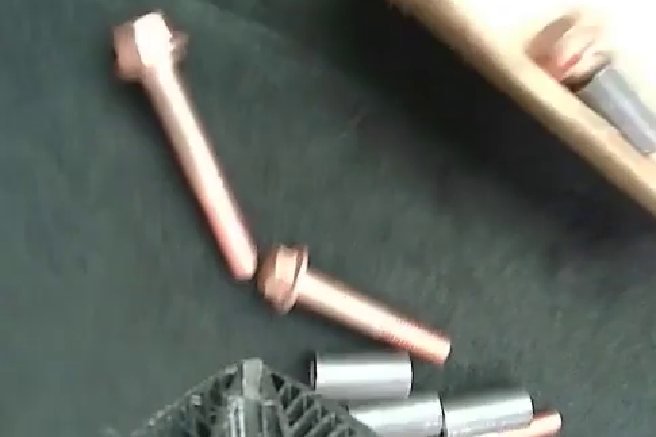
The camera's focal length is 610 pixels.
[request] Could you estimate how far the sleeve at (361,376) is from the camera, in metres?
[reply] 0.199 m.
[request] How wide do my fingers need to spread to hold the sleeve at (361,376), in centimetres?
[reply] 1.6 cm.
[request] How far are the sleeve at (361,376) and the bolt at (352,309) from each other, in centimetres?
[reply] 2.4 cm.
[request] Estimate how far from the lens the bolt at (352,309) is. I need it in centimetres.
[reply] 19.0 cm.
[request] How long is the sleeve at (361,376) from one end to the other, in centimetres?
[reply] 3.4 cm.
